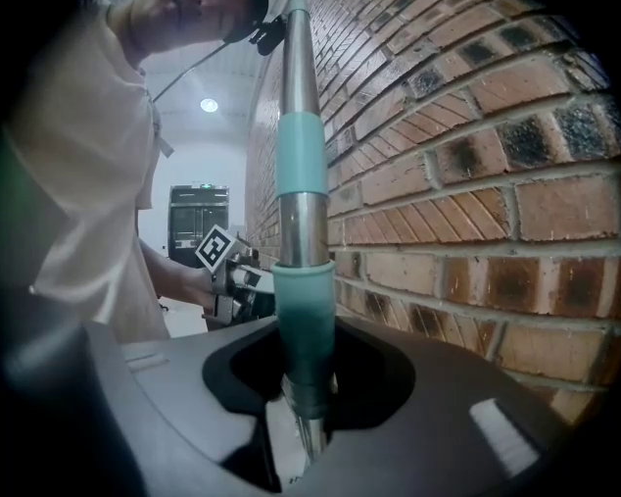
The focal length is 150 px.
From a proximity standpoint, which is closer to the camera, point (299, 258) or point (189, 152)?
point (299, 258)

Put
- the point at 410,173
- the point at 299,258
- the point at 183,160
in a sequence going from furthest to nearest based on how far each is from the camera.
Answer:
1. the point at 183,160
2. the point at 410,173
3. the point at 299,258

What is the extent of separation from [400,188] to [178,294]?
0.423 meters

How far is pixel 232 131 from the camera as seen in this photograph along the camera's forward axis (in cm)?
402.3

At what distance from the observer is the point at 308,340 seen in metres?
0.079

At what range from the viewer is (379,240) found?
0.207m

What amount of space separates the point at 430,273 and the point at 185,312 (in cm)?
360.6

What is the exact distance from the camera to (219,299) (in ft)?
0.710

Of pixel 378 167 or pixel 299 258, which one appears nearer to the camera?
pixel 299 258

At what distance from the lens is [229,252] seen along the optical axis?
0.218m

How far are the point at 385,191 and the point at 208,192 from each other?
540.2cm

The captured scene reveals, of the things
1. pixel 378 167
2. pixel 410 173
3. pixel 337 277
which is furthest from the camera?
pixel 337 277

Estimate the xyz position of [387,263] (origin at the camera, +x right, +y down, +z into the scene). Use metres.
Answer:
(0.111, 0.022, 0.198)

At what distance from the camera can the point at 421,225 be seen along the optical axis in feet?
0.491

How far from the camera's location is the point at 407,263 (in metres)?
0.169

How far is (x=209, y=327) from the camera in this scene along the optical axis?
864 millimetres

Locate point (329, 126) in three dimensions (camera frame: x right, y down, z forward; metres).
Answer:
(0.046, -0.292, 0.292)

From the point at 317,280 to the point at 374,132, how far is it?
0.252 m

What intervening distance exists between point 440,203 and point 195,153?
6.111 m

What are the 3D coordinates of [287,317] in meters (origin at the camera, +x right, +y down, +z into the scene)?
(-0.013, 0.039, 0.079)

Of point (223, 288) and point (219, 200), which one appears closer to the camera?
point (223, 288)

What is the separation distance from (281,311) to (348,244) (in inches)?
8.53

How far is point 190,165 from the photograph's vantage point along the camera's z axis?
3.622 meters
